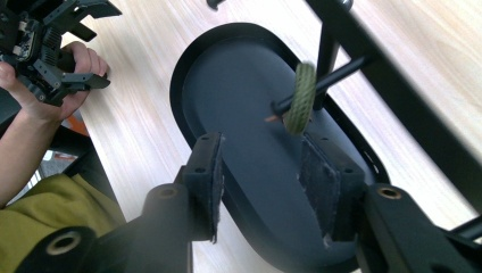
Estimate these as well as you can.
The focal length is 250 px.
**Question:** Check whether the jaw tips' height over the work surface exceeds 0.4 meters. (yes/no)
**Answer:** No.

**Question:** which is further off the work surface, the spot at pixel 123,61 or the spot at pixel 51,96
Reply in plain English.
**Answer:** The one that's higher is the spot at pixel 51,96.

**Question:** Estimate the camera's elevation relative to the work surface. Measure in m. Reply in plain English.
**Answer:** The lens's height over the work surface is 0.287 meters.

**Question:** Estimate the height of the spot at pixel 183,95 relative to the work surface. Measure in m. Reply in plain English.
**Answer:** The spot at pixel 183,95 is 0.000 meters above the work surface.

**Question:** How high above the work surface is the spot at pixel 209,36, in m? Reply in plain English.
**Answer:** Measured up from the work surface, the spot at pixel 209,36 is at 0.023 meters.

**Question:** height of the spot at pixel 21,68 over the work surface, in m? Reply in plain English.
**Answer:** Relative to the work surface, the height of the spot at pixel 21,68 is 0.103 meters.

